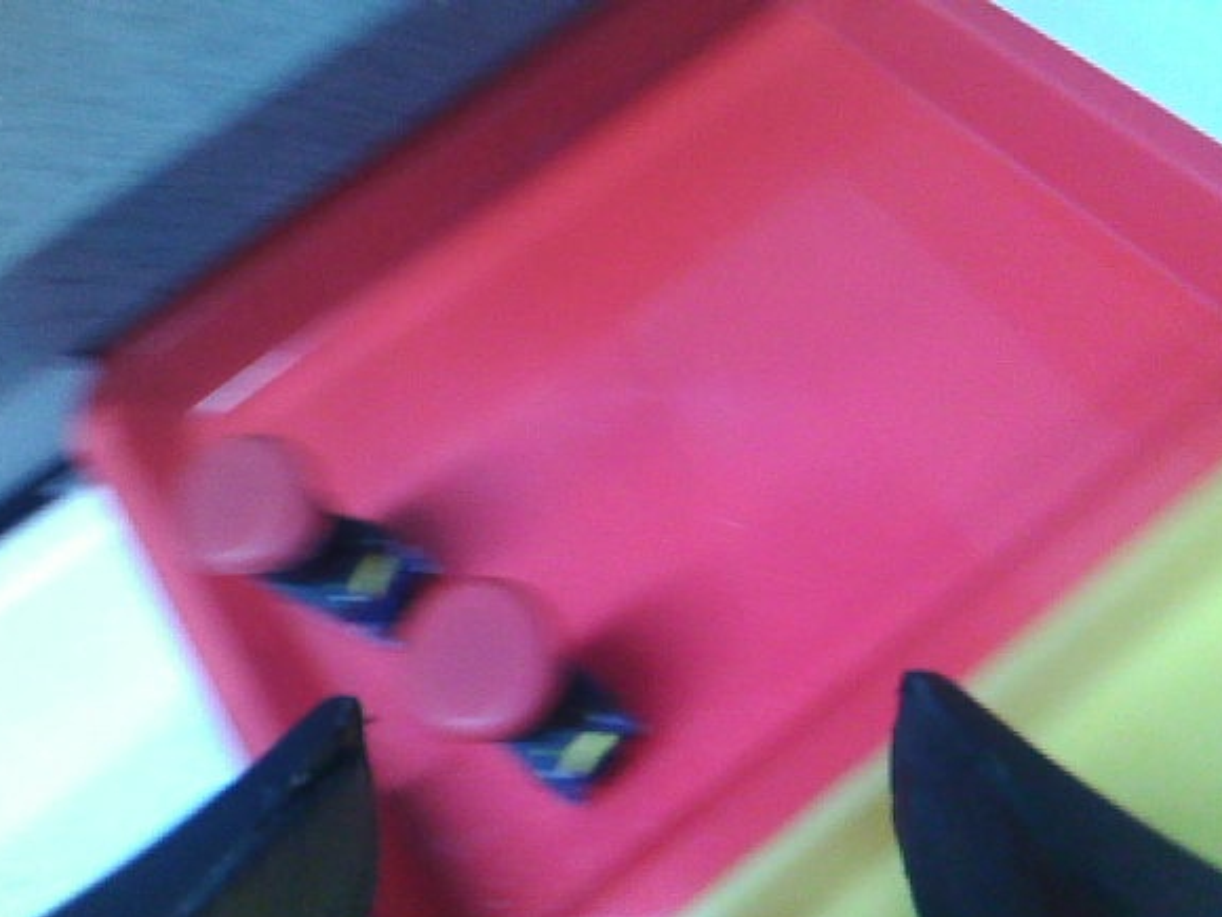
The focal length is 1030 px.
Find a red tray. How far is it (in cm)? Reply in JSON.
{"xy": [786, 336], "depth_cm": 34.0}
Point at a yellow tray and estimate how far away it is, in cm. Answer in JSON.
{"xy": [1157, 684], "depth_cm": 27.0}
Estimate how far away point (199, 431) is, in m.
0.371
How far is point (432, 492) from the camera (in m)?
0.346
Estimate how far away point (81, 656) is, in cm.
34.8
